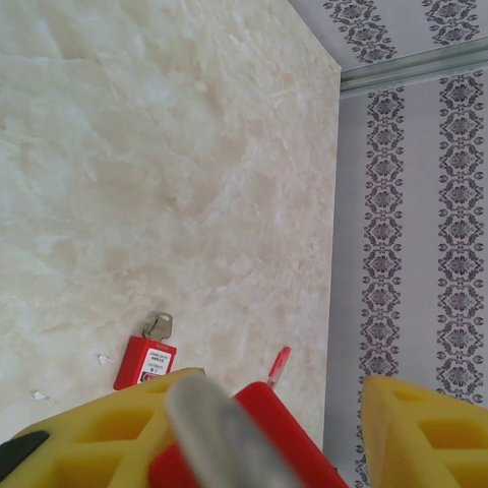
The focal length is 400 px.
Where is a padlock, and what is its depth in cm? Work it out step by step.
Position in the image: (147, 360)
Opposite edges: (127, 347), (172, 362)
Size in pixels = √((172 − 127)² + (362 − 347)²) = 47 px
Actual size ≈ 4.0 cm
Depth = focal length × actual size ÷ size in pixels = 400 × 4.0 ÷ 47 = 34.0 cm
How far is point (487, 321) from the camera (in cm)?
62.8
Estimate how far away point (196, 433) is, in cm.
6.9
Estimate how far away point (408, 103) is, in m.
0.737
